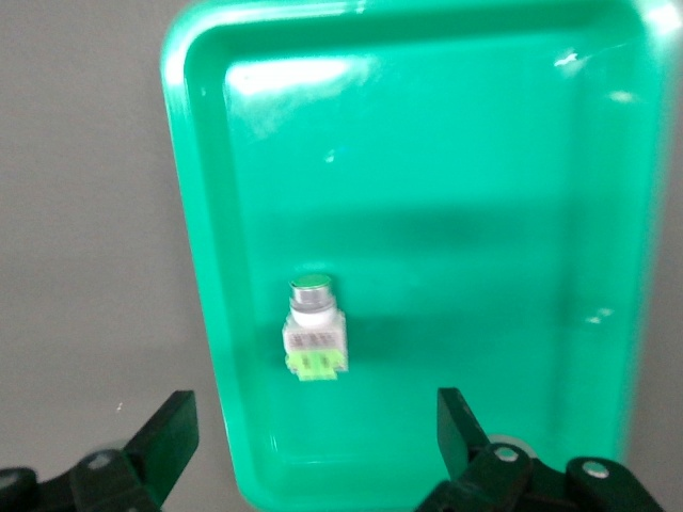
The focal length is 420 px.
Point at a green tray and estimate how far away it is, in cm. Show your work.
Position in the image: (454, 157)
Opposite edges: (193, 256), (652, 256)
Size in pixels = 652 - 193 = 459 px
Real size ≈ 27.2 cm
Distance = focal length * real size / size in pixels = 420 * 27.2 / 459 = 24.9 cm
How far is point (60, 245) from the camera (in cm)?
27.5
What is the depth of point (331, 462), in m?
0.317
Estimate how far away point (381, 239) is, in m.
0.272
